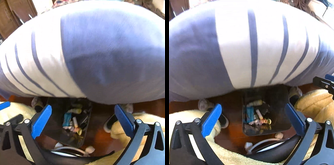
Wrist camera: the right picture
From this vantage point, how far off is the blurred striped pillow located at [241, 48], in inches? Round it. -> Looks like 4in.
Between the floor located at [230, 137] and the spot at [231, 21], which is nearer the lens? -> Looks like the spot at [231, 21].
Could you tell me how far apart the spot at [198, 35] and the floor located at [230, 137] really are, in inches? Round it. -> Straight line: 20in.
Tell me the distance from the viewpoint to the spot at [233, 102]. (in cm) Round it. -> Roughly 48cm.
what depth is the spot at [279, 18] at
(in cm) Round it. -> Depth: 8cm.
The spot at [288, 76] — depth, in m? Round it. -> I'd estimate 0.20m.
